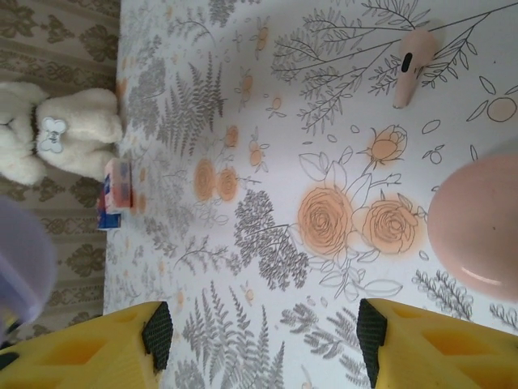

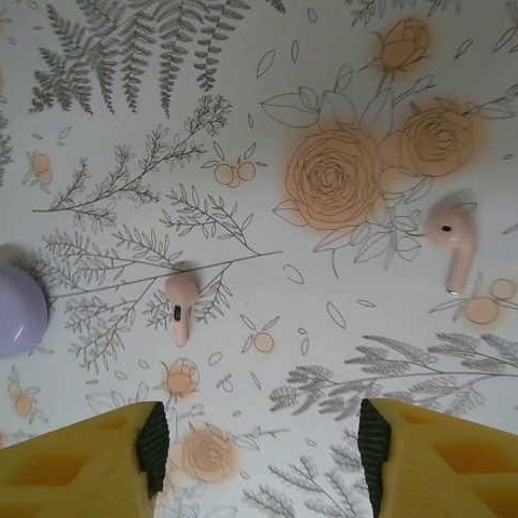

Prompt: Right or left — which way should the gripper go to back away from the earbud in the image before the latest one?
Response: left

